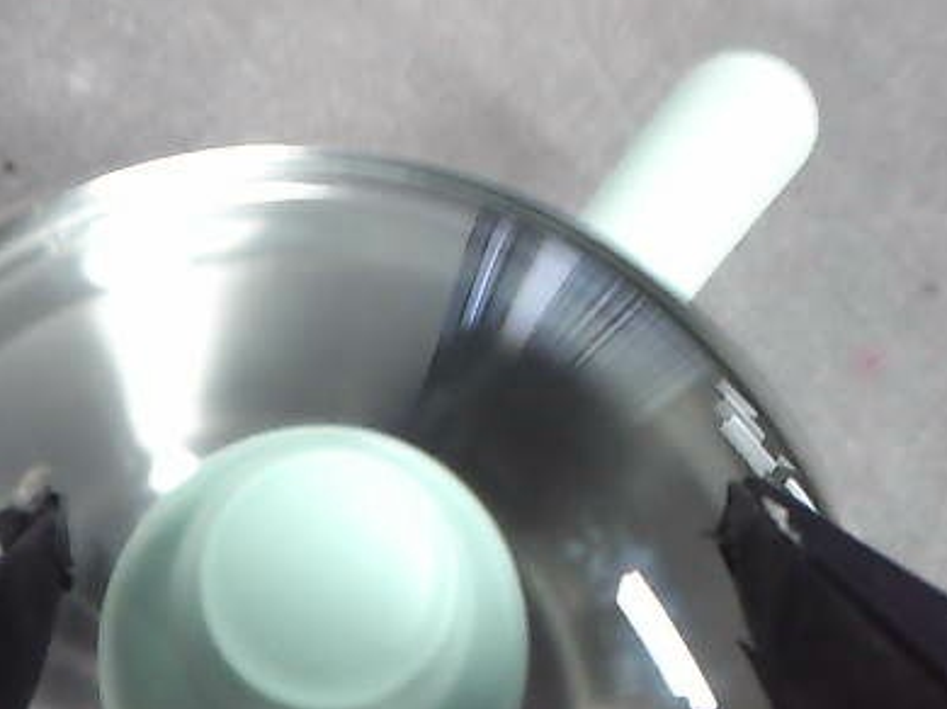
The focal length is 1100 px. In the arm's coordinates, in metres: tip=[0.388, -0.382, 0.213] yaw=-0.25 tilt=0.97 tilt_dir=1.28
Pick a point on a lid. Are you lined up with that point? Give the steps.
Lid: at (261, 399)
Spot straight below the gripper: (408, 518)
Error right in the picture ≈ -0.024 m
Error up in the picture ≈ 0.048 m
Picture right, in the arm's axes = (cos(yaw), sin(yaw)) = (cos(-0.25), sin(-0.25)) = (0.969, -0.247)
Picture up, in the arm's axes = (-sin(yaw), cos(yaw)) = (0.247, 0.969)
Move = error right * picture right + error up * picture up = -0.024 * (0.969, -0.247) + 0.048 * (0.247, 0.969) = (-0.011, 0.052) m
New position = tip + move = (0.388, -0.382) + (-0.011, 0.052) = (0.377, -0.330) m
Distance to move = sqrt((-0.011)^2 + 0.052^2) = 0.053 m
Lined up (within 0.02 m)? 0.053 >= 0.02, so no
